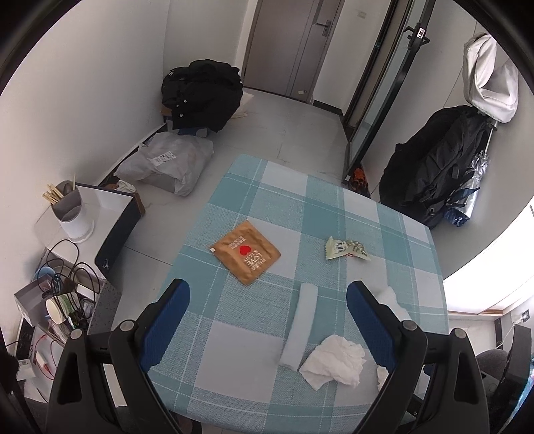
Planning a pinch grasp on the brown paper packet at [247, 253]: how wide is it (cm)? Just the number.

6.3

Which one is less deep in the scene, the black jacket at [203, 94] or the brown paper packet at [247, 253]?

brown paper packet

Tell me the distance from the viewpoint to the grey bag at [171, 162]. Measure in cm. Just the number.

75.6

